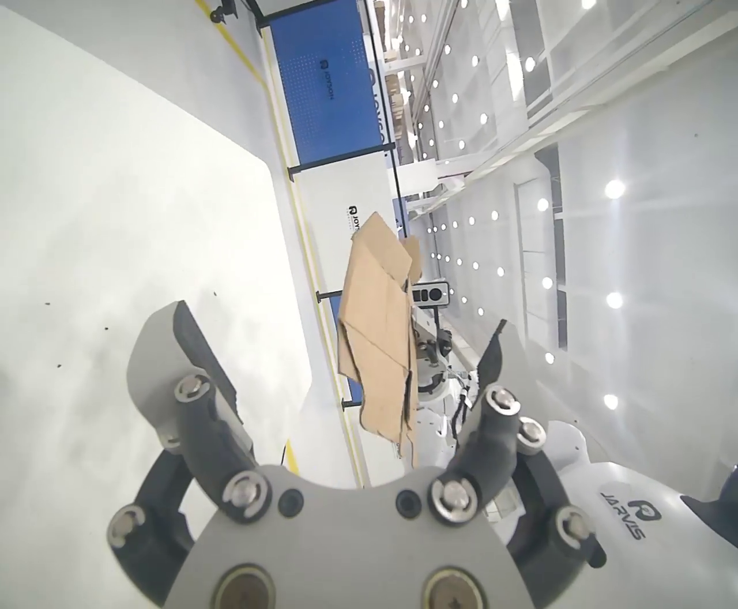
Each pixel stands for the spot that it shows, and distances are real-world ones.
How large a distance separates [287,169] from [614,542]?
3.316 metres

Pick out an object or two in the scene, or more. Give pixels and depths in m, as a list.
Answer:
- carton (377, 323): 0.195 m

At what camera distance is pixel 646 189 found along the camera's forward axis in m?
3.489

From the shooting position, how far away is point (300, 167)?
288.5 cm

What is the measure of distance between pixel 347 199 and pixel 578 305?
4.827m

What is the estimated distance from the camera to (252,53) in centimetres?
240.9

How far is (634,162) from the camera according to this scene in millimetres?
3557

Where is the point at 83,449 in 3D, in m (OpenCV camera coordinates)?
(-0.204, 0.106, 0.193)

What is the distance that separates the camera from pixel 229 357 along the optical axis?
0.407 m

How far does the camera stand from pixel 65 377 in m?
0.188

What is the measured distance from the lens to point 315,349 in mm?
3023

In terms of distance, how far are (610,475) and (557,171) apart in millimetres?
6301

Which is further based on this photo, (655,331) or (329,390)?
(655,331)

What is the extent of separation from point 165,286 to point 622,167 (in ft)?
19.028

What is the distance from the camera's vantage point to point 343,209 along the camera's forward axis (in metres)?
2.965

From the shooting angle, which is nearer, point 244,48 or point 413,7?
point 244,48

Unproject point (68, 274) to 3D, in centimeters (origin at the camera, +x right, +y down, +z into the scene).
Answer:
(-22.0, -2.7, 20.0)

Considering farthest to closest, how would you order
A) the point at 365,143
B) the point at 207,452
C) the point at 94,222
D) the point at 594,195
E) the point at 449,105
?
1. the point at 449,105
2. the point at 594,195
3. the point at 365,143
4. the point at 94,222
5. the point at 207,452
